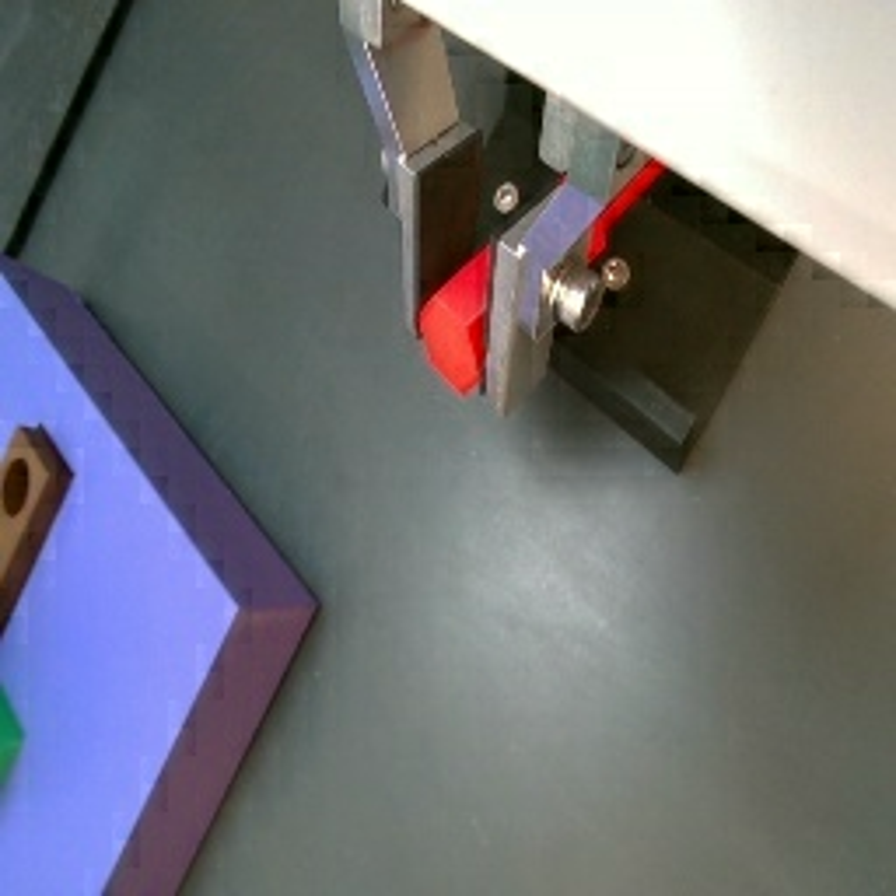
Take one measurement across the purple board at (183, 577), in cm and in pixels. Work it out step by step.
Real size ~ 11.2 cm
Edges: (33, 577), (292, 577)
Size in the image = 292 - 33 = 259 px
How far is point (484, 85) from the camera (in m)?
0.243
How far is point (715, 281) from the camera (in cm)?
19.0
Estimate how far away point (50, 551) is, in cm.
23.3
